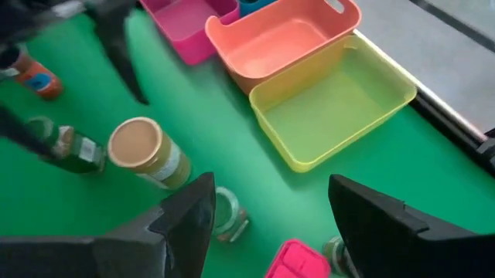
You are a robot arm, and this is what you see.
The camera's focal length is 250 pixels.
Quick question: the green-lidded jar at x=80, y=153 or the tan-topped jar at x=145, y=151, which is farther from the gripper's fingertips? green-lidded jar
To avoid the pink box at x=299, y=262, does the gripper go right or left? left
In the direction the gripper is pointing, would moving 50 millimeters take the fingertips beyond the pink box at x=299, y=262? no
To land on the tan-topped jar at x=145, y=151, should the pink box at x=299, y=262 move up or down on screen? up
